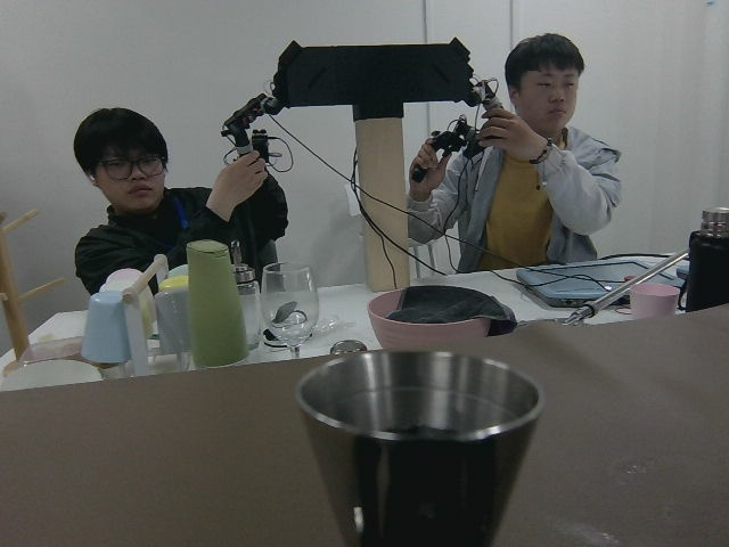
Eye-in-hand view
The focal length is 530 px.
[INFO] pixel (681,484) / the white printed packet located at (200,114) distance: not in this picture
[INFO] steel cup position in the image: (422,445)
